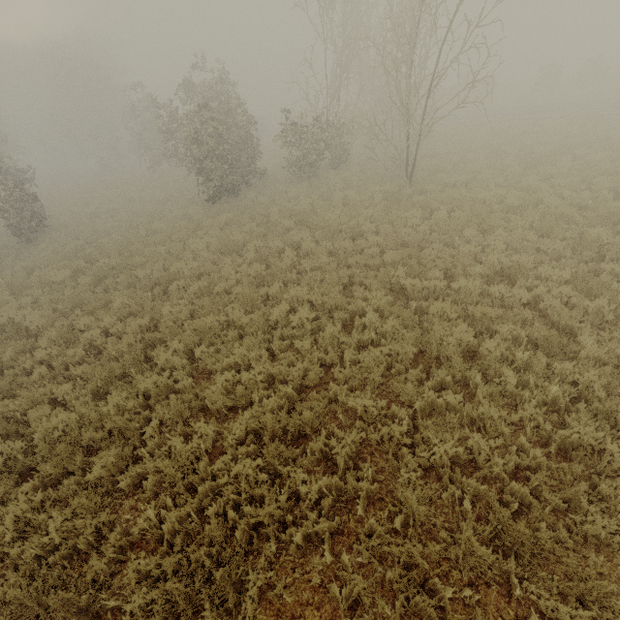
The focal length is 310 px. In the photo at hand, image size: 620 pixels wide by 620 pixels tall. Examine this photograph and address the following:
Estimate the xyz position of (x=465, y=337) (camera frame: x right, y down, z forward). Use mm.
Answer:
(3147, 559, 6273)

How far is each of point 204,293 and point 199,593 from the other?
7.41 meters

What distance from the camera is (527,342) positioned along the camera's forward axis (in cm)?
625

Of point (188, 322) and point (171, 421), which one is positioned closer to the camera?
point (171, 421)

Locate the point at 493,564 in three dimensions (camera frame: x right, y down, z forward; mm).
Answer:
(2100, 2910, 3547)

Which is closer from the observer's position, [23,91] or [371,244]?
[371,244]

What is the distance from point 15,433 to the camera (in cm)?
616

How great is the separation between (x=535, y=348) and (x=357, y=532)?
15.9 ft

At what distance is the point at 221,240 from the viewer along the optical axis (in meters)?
13.0

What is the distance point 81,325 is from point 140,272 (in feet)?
9.96

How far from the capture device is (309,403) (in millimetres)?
5246

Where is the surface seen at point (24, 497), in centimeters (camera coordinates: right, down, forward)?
(-433, 284, 470)

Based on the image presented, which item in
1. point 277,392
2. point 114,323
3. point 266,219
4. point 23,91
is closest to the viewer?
point 277,392

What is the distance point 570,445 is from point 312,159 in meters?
17.5

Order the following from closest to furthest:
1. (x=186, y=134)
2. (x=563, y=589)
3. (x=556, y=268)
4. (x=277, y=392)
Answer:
(x=563, y=589), (x=277, y=392), (x=556, y=268), (x=186, y=134)

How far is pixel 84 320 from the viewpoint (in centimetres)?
888

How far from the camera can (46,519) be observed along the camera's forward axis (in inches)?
179

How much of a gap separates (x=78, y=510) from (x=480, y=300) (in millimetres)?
8472

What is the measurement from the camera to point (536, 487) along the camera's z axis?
4.12m

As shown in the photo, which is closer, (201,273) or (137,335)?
(137,335)

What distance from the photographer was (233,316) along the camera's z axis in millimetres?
8109
